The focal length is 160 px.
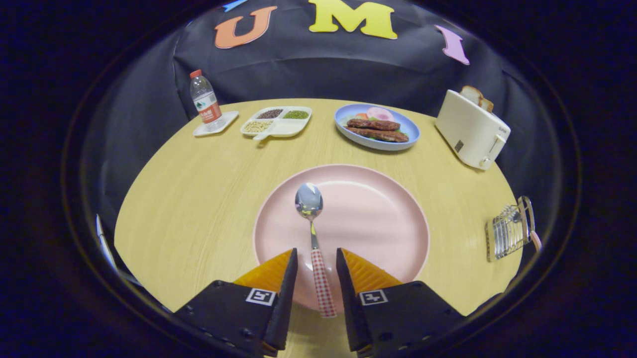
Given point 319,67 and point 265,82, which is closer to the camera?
point 319,67

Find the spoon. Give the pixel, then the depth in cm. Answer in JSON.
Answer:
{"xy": [313, 223], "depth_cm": 18.7}

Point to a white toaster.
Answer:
(471, 131)

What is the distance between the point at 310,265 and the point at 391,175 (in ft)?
0.667

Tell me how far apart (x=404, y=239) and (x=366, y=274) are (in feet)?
0.331

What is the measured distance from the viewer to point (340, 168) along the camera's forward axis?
0.758 ft

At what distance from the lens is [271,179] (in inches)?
9.49

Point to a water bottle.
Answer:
[205,101]

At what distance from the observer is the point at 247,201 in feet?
0.695

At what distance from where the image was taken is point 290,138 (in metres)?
0.321

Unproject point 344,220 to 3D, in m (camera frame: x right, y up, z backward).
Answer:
(0.027, -0.052, -0.190)

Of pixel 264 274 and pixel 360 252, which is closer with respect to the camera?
pixel 264 274

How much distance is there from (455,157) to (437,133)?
124mm

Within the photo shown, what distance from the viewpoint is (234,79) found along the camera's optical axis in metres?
0.491

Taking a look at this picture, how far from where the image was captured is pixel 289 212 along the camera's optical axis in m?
0.195

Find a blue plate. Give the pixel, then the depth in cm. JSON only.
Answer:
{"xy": [410, 132], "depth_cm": 33.6}

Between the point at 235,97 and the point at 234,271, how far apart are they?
79.7 cm

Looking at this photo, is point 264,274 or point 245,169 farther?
point 245,169

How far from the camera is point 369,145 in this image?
0.288 m

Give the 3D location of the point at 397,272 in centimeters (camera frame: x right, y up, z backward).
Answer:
(8.3, -11.3, -13.7)

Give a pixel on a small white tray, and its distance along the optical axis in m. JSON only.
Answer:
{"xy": [229, 120], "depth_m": 0.376}

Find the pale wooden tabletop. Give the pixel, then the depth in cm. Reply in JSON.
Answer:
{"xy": [199, 199], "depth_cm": 21.0}

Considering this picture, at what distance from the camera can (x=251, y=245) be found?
16.7 centimetres
